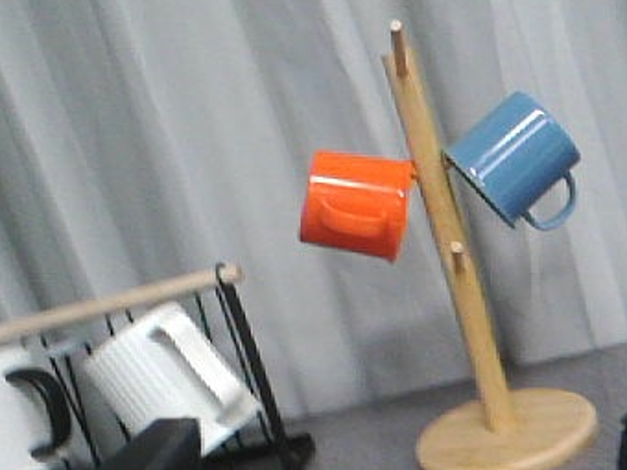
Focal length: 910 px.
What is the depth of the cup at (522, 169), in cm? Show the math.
Actual size ≈ 7.1 cm
Endpoints: (486, 202), (564, 131)
Size in pixels = √((564 − 486)² + (202 − 131)²) = 105 px
Depth = focal length × actual size / size in pixels = 910 × 7.1 / 105 = 61.5 cm
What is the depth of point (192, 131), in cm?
80.5
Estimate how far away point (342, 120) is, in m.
0.79
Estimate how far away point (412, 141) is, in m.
0.63
